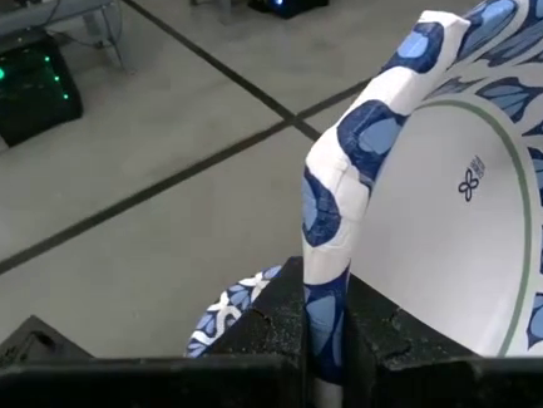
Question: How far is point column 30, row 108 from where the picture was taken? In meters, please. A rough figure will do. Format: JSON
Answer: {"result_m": 2.29}

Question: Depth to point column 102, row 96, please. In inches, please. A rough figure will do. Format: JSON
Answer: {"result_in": 104}

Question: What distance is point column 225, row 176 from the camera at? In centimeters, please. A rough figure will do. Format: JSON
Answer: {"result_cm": 201}

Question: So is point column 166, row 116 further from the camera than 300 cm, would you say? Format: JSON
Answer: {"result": false}

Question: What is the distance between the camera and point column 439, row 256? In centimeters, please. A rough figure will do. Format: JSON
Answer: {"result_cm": 15}

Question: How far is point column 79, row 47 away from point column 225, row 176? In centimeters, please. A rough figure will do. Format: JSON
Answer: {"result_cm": 201}

